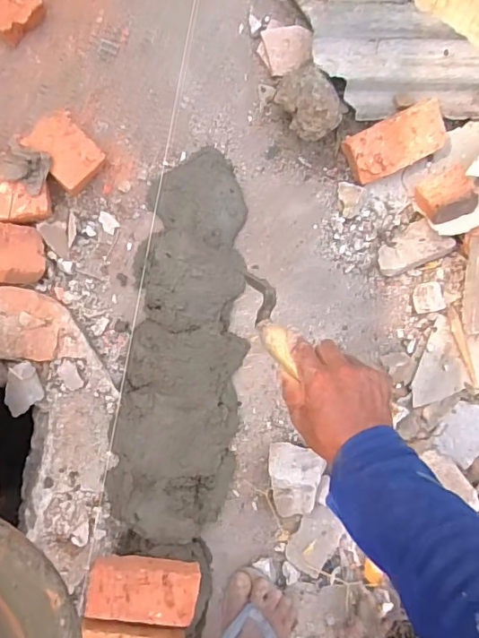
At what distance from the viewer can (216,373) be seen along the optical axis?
822 millimetres

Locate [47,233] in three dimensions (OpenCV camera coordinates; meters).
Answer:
(-0.304, -0.135, 0.810)

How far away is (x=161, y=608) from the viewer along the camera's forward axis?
30.02 inches

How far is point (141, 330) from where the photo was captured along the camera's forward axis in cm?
81.5

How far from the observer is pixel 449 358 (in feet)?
3.01

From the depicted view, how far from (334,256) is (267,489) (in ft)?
1.37

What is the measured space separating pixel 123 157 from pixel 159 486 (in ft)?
1.77

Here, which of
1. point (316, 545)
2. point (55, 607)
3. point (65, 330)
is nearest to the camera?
point (55, 607)

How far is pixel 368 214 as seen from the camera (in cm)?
91.6

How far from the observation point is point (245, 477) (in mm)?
864

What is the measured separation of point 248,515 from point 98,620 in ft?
0.89

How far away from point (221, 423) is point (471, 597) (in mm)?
511

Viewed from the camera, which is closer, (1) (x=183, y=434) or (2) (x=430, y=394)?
(1) (x=183, y=434)

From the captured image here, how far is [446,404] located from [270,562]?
41.0 centimetres

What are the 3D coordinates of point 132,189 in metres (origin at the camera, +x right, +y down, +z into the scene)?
(-0.180, -0.217, 0.858)

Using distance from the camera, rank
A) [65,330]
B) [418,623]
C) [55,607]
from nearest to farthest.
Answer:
[418,623] → [55,607] → [65,330]

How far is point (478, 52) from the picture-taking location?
0.89 metres

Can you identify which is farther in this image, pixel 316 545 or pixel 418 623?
pixel 316 545

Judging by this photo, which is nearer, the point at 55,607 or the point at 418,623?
the point at 418,623

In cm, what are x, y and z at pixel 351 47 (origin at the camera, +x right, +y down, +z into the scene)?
(18.5, -44.9, 84.8)

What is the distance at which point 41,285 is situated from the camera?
807 mm

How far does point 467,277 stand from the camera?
2.976 ft

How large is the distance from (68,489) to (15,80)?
670 millimetres
